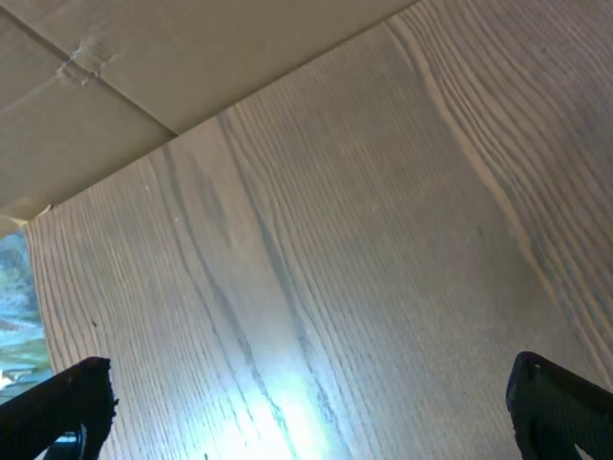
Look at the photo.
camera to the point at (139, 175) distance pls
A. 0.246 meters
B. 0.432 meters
B.

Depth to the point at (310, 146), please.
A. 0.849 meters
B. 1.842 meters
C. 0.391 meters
C.

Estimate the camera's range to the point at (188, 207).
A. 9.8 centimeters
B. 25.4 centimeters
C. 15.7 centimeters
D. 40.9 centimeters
D.

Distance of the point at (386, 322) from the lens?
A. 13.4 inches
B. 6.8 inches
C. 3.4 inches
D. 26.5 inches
A.

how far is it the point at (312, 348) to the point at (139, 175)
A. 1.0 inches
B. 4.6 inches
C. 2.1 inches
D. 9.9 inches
D.

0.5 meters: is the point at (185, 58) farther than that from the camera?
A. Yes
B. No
B.

